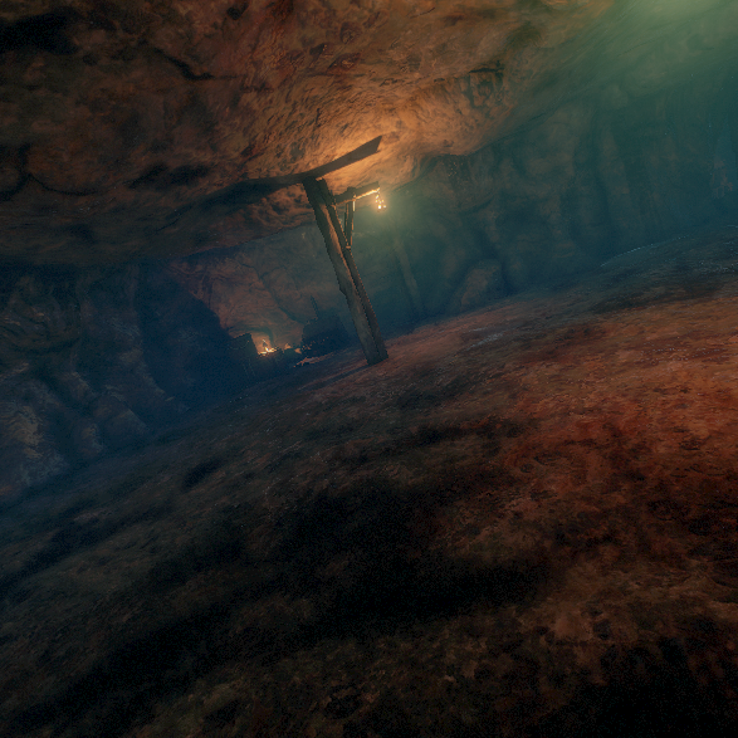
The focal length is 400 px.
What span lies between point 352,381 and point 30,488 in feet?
25.2

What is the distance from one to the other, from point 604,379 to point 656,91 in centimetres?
1293

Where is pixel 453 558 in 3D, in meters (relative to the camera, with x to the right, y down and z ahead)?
(0.59, 1.32, 2.82)

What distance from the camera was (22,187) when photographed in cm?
536

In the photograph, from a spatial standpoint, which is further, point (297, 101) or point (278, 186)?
point (278, 186)

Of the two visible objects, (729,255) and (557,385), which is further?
(729,255)

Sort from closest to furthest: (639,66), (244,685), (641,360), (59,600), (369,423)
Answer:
1. (244,685)
2. (59,600)
3. (641,360)
4. (369,423)
5. (639,66)

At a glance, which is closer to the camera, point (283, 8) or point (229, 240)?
point (283, 8)

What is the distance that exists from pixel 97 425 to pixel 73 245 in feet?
17.8

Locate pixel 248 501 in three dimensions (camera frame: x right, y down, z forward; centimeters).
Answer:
(-141, 155, 480)

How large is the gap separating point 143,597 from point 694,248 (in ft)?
43.3

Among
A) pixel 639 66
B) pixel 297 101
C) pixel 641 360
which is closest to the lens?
pixel 641 360

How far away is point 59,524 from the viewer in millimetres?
6162

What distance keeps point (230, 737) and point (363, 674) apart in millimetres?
713

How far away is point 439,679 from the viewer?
6.32 ft

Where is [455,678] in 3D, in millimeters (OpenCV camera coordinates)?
(413, 1460, 1917)

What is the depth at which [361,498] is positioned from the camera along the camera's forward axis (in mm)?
3988

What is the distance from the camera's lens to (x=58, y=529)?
5983 millimetres

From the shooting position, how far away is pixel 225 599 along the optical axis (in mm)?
3343

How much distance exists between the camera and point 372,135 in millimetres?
9280

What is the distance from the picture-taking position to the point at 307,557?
348 cm

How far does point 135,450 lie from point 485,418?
9.24 meters

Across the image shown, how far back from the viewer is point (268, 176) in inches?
346
